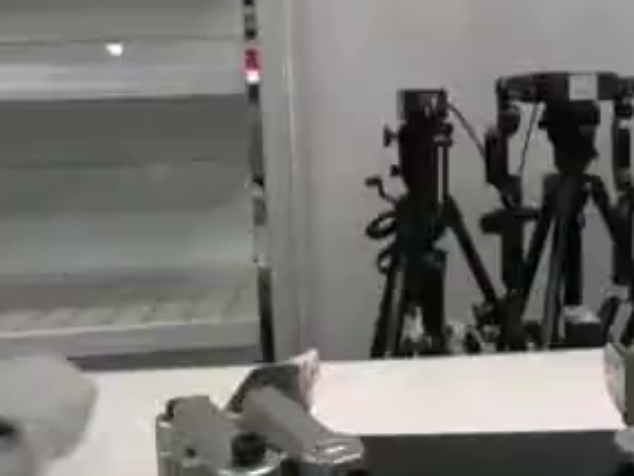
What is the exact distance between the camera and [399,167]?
125.1 cm

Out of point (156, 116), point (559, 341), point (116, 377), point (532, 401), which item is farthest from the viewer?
point (156, 116)

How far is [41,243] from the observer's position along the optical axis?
1504 millimetres

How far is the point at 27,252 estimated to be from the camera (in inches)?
59.34

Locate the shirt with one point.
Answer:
(47, 401)

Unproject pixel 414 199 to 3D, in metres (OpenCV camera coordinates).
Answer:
(0.164, -0.064, 1.211)

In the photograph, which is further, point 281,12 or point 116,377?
point 281,12

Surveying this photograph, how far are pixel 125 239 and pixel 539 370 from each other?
101.3 cm

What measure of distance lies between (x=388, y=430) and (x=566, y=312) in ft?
2.600

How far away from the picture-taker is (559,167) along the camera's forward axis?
1.224 meters

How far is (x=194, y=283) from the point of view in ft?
4.561

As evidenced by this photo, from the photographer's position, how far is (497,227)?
3.906ft

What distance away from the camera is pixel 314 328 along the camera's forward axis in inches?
66.61

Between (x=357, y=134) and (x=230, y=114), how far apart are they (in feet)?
1.055

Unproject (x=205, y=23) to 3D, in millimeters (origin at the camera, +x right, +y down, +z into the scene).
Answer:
(-209, -416, 1472)

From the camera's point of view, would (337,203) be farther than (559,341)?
Yes

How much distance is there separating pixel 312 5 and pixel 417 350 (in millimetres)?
832

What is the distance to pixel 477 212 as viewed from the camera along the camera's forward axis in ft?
5.307
